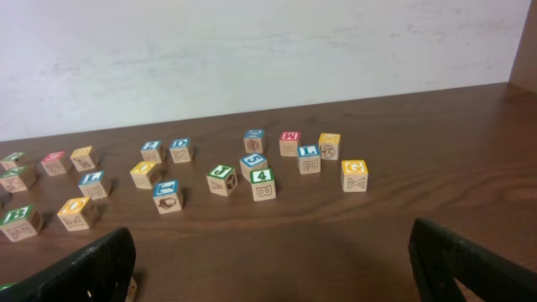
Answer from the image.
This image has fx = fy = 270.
<question>How far must I push the gripper forward so the fingertips line up with the wooden cube at [21, 223]? [cm] A rough figure will do. Answer in a sentence.</question>
<answer>Only counting the approach direction, the wooden cube at [21, 223] is forward of the fingertip plane by 20 centimeters.</answer>
<question>How much left-right adjustment before the fingers are lined up with the block at [355, 173]? [cm] A rough figure will do. Answer in a sentence.</question>
<answer>The left/right gap between the gripper fingers and the block at [355, 173] measures 11 centimeters right.</answer>
<question>How far sideways must you move the gripper to be aligned with the wooden cube at [21, 223]? [cm] A rough figure will do. Answer in a sentence.</question>
<answer>Laterally, the wooden cube at [21, 223] lies away from the gripper tips by 31 centimeters left.</answer>
<question>How far should I advance the hand so its fingertips are level with the block at [355, 173]? [cm] A rough figure will do. Answer in a sentence.</question>
<answer>The approach depth from the fingertips to the block at [355, 173] is about 23 centimeters.</answer>
